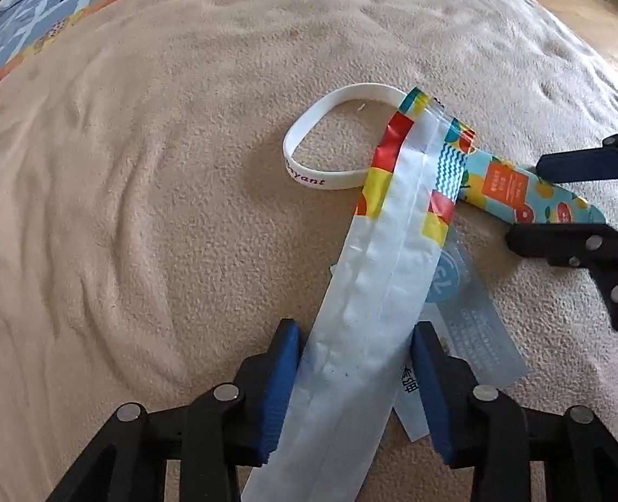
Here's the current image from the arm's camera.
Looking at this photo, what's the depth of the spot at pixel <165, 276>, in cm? 13.4 cm.
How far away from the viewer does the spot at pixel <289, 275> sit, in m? 0.134 m.
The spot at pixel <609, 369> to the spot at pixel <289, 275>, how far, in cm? 17.1 cm.
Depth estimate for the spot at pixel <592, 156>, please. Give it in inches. 4.7 in.
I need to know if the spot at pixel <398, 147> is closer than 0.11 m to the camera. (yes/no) No.
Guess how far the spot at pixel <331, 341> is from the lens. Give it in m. 0.112 m.
